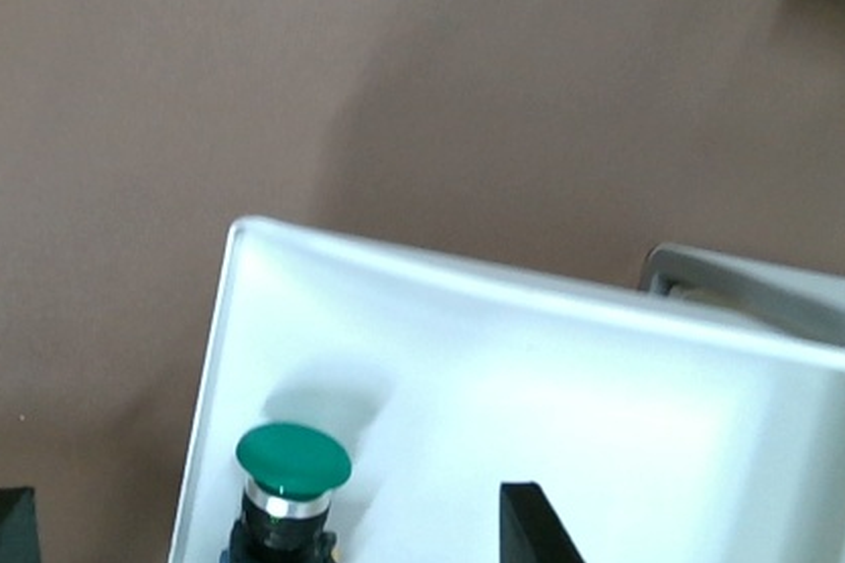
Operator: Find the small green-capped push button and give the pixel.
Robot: (279, 537)
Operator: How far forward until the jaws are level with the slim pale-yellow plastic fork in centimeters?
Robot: I'd need a view that shows the slim pale-yellow plastic fork, and this one doesn't.
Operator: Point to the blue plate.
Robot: I can't find the blue plate in this picture.
